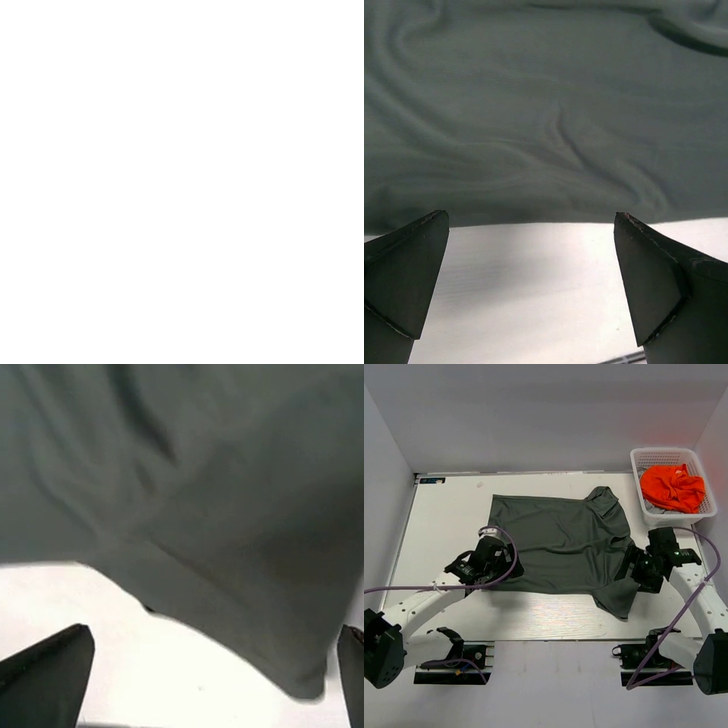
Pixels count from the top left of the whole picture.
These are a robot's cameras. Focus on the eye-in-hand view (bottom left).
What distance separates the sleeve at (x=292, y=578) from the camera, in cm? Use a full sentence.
The sleeve at (x=292, y=578) appears at a camera distance of 21.5 centimeters.
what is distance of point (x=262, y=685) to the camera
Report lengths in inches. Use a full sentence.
Point (x=262, y=685) has a depth from the camera of 10.3 inches.
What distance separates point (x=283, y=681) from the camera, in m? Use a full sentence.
The distance from the camera to point (x=283, y=681) is 0.251 meters.
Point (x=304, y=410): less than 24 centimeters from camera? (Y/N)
Y
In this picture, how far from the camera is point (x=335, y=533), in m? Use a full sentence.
The distance from the camera to point (x=335, y=533) is 0.193 meters.
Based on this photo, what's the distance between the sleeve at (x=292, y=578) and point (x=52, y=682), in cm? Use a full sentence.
distance from the sleeve at (x=292, y=578) to point (x=52, y=682) is roughly 13.0 centimeters
